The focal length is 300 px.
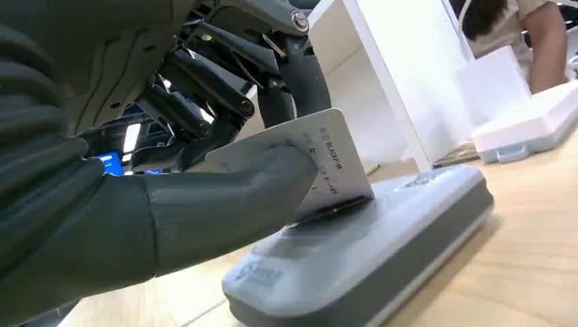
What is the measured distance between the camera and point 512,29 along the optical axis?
2.423 feet

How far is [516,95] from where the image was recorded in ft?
0.971

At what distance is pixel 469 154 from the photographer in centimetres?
31.4

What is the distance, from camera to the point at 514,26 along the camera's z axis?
0.734m

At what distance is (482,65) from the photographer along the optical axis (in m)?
0.314

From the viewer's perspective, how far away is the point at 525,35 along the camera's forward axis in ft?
2.428
